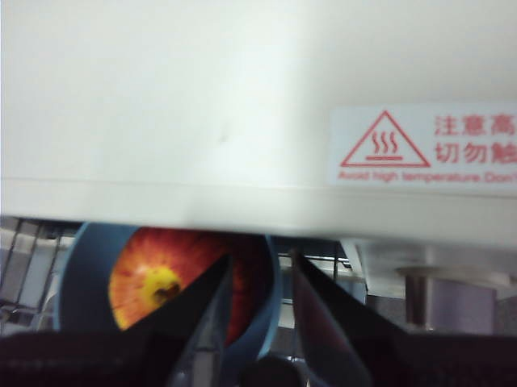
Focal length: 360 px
> How far off is the apple at 174,281 from the hand's fingertips in mm? Answer in JSON.
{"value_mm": 40}
> How far off is the red heat-warning label at 425,148 from the hand's fingertips in mm? Answer in JSON.
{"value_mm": 72}
